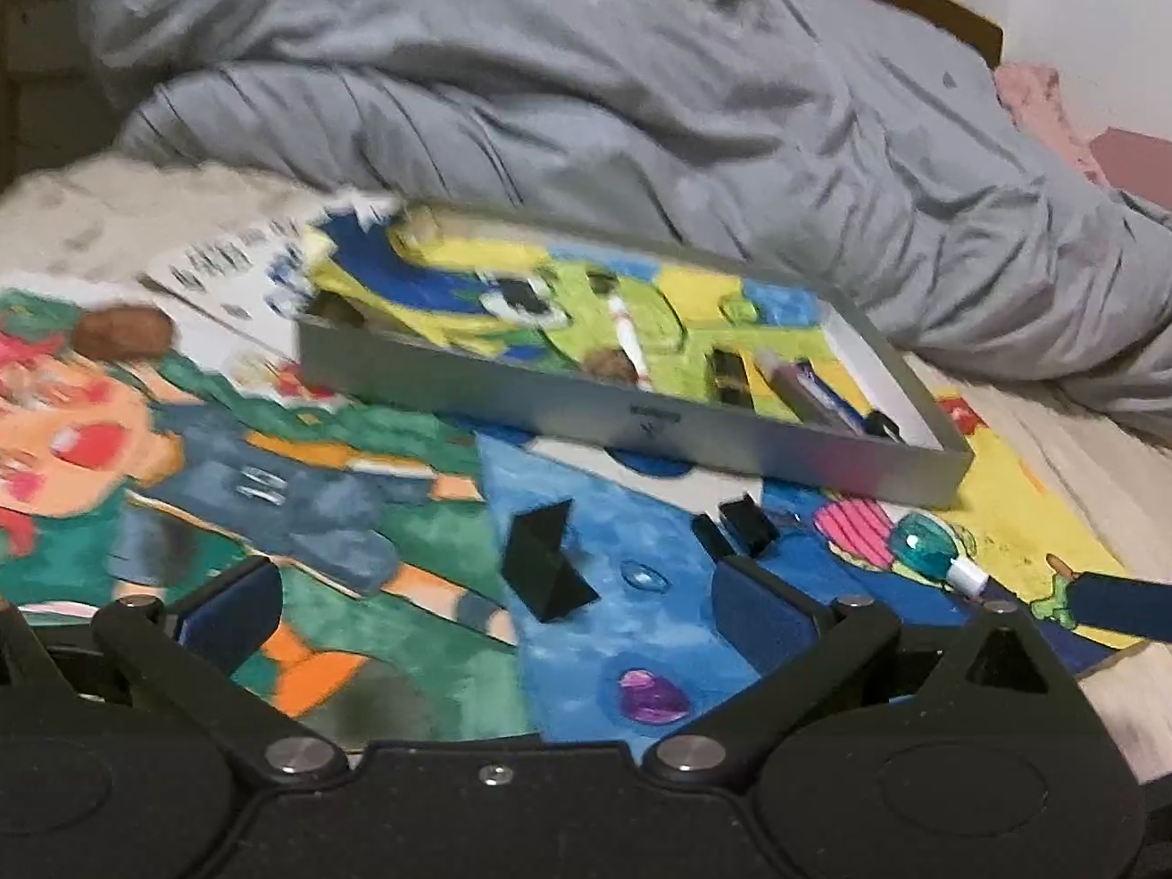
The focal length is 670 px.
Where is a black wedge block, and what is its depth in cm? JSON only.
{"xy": [545, 565], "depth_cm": 21.1}
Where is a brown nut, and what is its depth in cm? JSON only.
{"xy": [124, 331], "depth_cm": 31.4}
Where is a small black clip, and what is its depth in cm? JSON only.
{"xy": [749, 527], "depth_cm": 25.7}
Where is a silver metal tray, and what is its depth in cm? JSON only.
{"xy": [561, 402], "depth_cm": 29.4}
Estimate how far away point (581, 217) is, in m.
0.509
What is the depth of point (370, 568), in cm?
22.0
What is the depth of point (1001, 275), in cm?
44.2
